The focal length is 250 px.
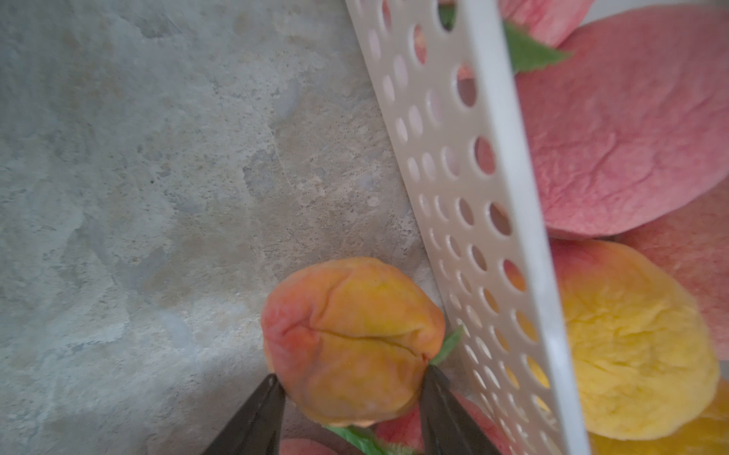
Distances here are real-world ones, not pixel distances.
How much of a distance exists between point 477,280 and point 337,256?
65 mm

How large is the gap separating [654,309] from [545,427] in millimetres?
45

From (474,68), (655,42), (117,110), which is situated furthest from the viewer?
(117,110)

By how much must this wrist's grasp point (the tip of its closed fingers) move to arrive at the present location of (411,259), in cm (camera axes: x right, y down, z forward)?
(2.8, -3.9, 3.6)

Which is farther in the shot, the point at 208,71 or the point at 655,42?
the point at 208,71

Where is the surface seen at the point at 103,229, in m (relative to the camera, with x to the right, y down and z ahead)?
(-0.109, -0.003, 0.109)

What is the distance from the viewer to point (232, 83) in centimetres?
10.6

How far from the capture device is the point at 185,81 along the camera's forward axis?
0.340 feet

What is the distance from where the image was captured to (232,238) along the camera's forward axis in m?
0.117

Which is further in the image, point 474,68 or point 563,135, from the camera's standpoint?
point 563,135

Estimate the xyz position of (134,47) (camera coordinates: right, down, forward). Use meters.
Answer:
(-0.086, -0.069, 0.099)

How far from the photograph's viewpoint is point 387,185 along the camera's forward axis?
4.83 inches

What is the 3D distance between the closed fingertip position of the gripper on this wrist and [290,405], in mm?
62

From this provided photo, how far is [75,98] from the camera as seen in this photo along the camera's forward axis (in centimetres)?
10.0

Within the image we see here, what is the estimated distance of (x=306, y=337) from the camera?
0.276 ft

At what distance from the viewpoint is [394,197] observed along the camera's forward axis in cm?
12.4

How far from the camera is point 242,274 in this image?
0.397 feet

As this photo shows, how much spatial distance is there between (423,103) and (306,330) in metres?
0.074

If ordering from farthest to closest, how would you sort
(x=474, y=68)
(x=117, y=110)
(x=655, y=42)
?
1. (x=117, y=110)
2. (x=655, y=42)
3. (x=474, y=68)

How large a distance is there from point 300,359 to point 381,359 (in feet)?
0.087

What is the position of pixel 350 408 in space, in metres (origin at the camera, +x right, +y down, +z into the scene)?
(-0.002, 0.052, 0.083)

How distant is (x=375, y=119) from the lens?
116mm

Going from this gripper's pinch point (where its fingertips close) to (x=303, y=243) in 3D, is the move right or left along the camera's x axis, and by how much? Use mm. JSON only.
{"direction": "left", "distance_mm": 25}

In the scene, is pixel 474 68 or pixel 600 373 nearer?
pixel 474 68

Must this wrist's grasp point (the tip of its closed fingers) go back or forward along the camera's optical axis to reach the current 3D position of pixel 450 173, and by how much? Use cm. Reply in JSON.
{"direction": "back", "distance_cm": 2.4}

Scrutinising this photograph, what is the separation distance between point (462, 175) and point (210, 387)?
0.481ft
